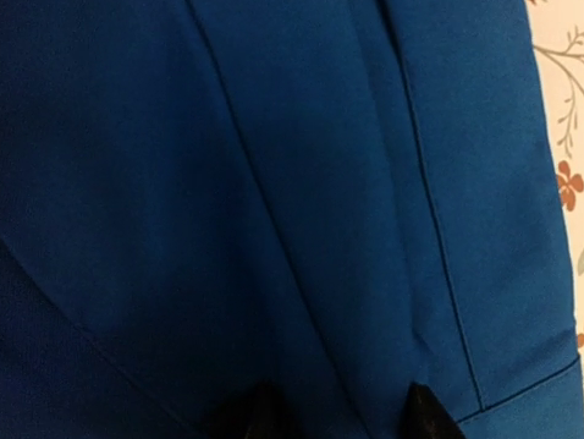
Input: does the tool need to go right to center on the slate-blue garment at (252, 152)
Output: Nope.
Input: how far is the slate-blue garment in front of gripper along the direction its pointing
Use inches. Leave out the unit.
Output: 0.6
